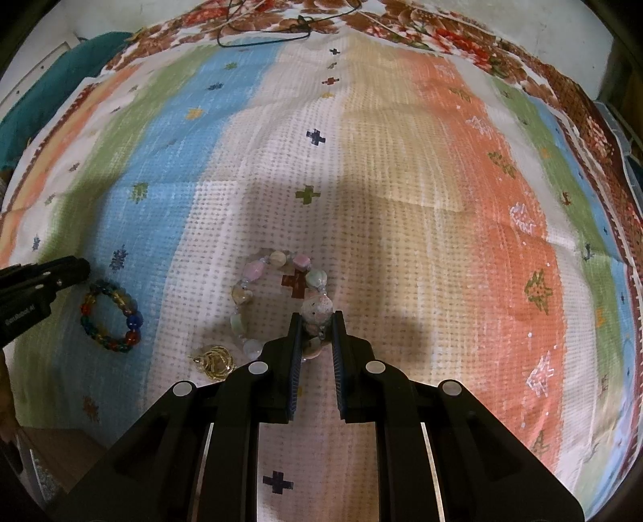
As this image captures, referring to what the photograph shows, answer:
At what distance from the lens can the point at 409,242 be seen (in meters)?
0.14

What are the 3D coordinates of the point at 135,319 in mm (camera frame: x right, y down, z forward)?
(-116, 36, 120)

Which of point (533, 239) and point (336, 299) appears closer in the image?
point (336, 299)

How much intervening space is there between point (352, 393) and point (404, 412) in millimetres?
19

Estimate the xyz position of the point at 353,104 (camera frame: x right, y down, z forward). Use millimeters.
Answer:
(32, -151, 201)

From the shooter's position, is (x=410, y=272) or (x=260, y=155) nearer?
(x=410, y=272)

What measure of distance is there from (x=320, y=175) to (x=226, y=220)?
69 millimetres

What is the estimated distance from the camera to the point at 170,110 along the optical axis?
20.7 centimetres

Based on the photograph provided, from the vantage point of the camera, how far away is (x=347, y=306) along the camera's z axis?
12.9 centimetres

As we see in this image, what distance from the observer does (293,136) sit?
0.17 metres

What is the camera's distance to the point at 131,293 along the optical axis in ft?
0.42

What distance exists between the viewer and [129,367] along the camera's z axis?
0.11 m

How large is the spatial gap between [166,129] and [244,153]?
119 millimetres

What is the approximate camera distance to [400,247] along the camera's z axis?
0.471 feet

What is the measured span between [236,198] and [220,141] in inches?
2.66

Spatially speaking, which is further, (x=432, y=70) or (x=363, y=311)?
(x=432, y=70)

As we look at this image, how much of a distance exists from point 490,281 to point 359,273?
0.09 metres

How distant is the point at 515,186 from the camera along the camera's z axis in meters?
0.18

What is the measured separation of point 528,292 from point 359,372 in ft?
0.52

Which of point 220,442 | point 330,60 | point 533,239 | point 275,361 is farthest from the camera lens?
point 330,60

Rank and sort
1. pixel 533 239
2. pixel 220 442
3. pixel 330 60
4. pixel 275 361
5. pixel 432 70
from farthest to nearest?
pixel 432 70
pixel 330 60
pixel 533 239
pixel 275 361
pixel 220 442

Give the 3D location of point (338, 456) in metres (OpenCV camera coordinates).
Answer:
(0.009, 0.098, 0.097)

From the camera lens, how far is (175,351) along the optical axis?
0.12m
